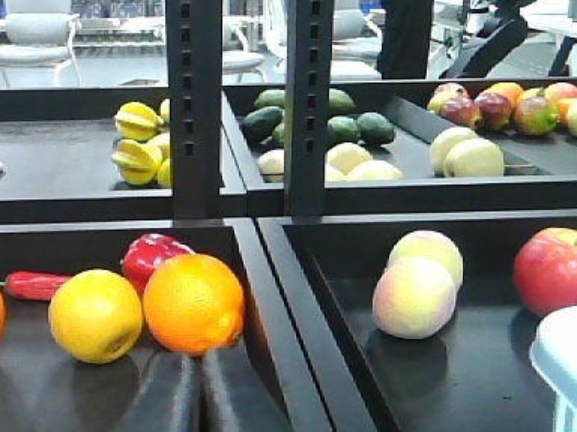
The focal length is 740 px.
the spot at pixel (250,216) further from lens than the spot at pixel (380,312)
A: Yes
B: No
A
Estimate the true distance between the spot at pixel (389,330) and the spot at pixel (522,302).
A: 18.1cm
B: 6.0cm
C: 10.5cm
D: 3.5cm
A
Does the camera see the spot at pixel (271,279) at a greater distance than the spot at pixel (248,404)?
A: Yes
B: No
A
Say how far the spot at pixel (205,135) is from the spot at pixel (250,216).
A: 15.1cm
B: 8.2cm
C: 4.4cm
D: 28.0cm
A
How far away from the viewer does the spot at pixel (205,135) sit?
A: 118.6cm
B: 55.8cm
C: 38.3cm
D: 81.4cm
D
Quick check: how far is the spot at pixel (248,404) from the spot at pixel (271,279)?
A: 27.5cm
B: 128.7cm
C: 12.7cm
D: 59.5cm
D
